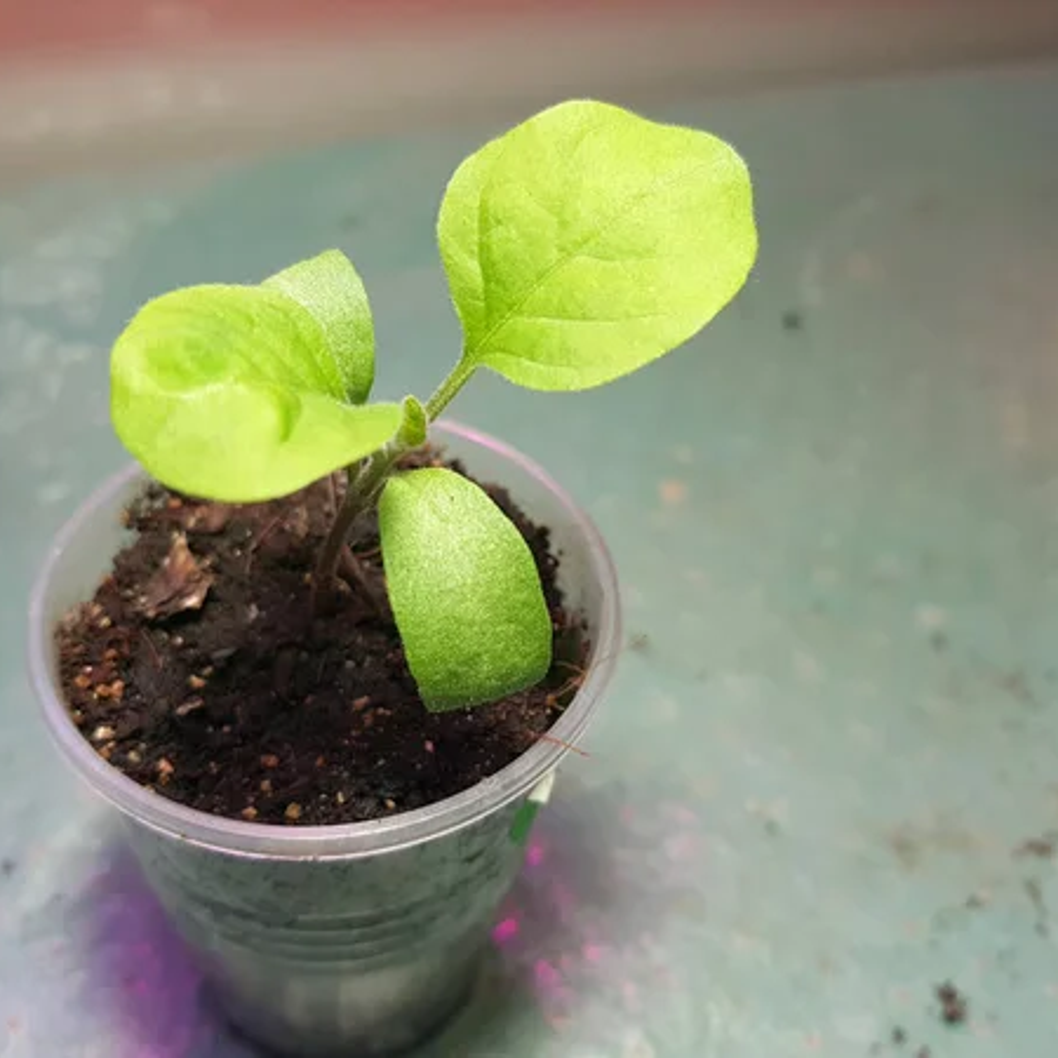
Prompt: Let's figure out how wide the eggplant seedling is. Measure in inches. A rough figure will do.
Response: 3 inches

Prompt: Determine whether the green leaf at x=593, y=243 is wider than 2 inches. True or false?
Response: False

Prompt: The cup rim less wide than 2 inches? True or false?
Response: False

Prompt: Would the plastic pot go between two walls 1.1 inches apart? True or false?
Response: False

